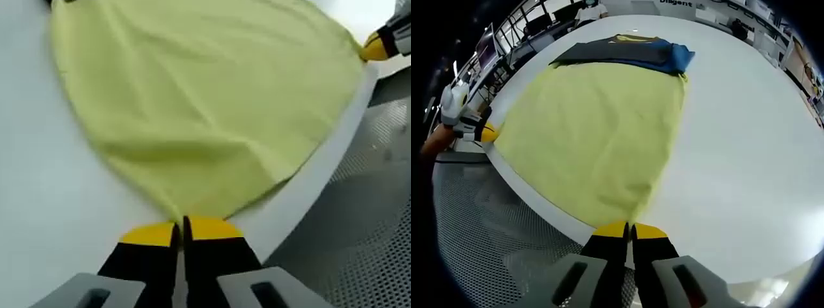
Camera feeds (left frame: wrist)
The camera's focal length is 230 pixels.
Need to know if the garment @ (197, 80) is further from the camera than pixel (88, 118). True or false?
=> True
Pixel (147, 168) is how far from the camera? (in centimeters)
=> About 13.2cm
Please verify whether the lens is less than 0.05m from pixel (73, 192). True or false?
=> False
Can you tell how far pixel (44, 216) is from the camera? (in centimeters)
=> About 10.4cm
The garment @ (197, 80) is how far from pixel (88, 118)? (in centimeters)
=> About 8.2cm
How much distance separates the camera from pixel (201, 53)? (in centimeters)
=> About 17.0cm
